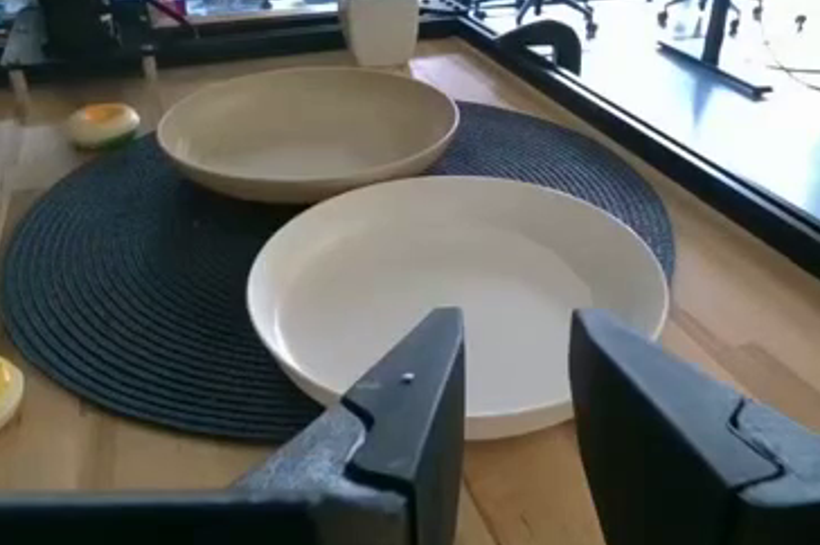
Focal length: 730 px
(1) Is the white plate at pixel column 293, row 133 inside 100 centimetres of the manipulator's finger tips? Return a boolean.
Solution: true
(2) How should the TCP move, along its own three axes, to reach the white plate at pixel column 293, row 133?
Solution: 13.1 centimetres to the left, 7.8 centimetres down, 41.7 centimetres forward
